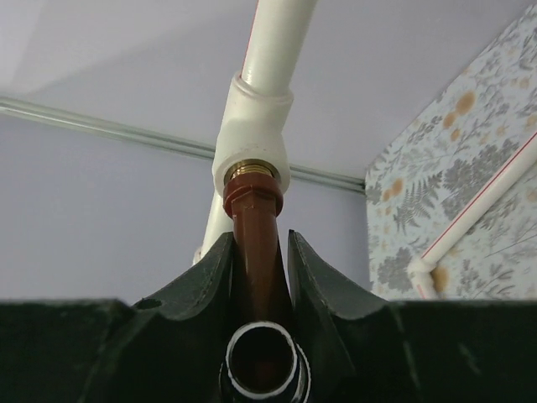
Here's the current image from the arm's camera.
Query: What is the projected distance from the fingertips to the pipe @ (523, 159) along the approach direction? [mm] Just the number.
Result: 216
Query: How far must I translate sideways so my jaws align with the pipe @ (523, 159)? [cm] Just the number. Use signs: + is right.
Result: 32.7
